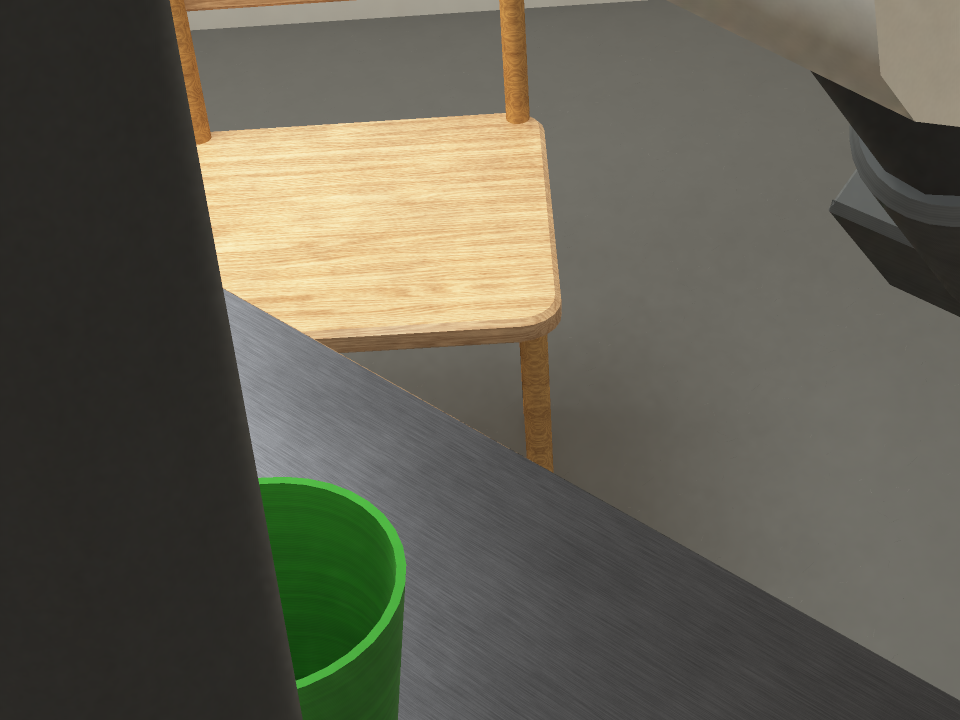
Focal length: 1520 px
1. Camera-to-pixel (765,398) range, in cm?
208 centimeters
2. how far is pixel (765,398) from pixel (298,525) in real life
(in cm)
165 centimeters
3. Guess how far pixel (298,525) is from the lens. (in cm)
50 centimeters
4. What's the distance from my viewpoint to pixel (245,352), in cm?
72 centimeters
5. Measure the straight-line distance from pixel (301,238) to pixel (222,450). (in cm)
146 centimeters
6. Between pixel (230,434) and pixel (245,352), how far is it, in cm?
53 centimeters
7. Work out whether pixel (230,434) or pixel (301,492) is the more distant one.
pixel (301,492)
